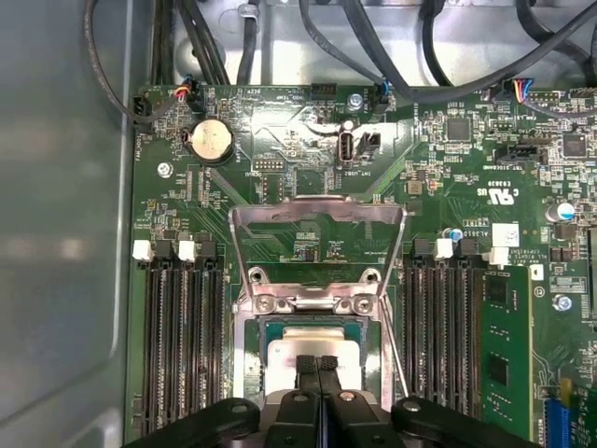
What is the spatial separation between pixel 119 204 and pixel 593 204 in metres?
0.23

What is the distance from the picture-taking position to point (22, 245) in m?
0.12

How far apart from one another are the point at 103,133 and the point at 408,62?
15.9cm

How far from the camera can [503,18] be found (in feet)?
0.67

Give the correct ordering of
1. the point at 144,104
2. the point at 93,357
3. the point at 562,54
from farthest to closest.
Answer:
the point at 562,54, the point at 144,104, the point at 93,357

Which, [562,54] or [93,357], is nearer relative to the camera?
[93,357]

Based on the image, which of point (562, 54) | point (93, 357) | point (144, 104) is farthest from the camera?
point (562, 54)

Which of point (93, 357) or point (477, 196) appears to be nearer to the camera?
point (93, 357)

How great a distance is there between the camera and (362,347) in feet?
0.57

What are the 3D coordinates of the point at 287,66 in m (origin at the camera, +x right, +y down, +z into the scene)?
(-0.005, -0.088, 0.202)

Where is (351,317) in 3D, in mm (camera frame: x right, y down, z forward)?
(26, 42, 174)

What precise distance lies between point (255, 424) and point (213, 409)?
13 mm

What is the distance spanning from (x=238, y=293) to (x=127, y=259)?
5.7 centimetres

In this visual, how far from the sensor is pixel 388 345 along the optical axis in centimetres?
17.6

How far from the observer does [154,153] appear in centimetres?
18.5

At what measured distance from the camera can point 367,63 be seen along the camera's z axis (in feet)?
0.66

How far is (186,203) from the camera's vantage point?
183 millimetres

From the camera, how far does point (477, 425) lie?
0.310ft

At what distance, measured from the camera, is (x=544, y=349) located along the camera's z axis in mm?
177

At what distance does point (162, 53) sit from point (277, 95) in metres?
0.07

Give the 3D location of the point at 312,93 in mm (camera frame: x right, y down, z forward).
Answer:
(8, -66, 182)

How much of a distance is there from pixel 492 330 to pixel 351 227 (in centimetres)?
7.8

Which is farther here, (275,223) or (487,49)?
(487,49)
